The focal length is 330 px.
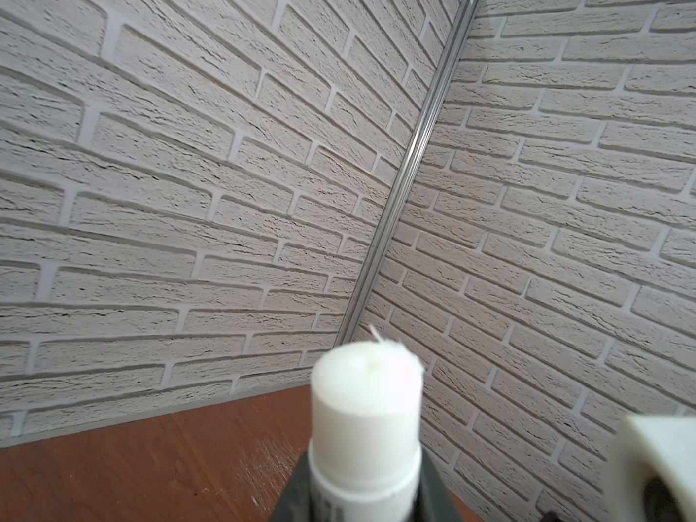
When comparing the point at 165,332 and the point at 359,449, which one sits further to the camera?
the point at 165,332

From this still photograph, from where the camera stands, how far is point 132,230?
47.4cm

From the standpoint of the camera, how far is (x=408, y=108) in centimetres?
76.8

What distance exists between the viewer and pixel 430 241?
77.0 cm

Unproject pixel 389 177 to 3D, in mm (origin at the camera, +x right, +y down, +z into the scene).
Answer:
(102, -185, 807)

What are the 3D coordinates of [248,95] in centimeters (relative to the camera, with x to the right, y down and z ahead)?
(-14.7, -23.1, 51.7)

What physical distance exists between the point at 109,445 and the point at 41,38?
1.498ft

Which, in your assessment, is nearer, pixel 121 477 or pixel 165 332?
pixel 121 477

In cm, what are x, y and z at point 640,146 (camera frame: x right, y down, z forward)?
(48.8, -17.8, 53.7)

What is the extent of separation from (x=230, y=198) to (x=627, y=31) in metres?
0.732

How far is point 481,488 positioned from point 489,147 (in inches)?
25.73

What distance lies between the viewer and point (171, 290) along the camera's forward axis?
537 millimetres

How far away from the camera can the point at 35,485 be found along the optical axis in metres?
0.382

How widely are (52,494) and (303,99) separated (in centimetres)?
59.5

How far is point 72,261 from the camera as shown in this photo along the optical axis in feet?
1.434

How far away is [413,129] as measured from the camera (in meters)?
0.804

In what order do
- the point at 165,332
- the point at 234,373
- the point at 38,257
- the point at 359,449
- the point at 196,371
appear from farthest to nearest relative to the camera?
the point at 234,373, the point at 196,371, the point at 165,332, the point at 38,257, the point at 359,449

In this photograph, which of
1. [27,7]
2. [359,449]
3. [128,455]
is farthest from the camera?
[128,455]

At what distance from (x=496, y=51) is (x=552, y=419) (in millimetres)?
710

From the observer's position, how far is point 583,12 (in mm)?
620

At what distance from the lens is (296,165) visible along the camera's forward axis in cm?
61.7

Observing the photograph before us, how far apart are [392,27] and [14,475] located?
83.7cm

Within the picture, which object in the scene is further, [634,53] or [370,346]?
[634,53]
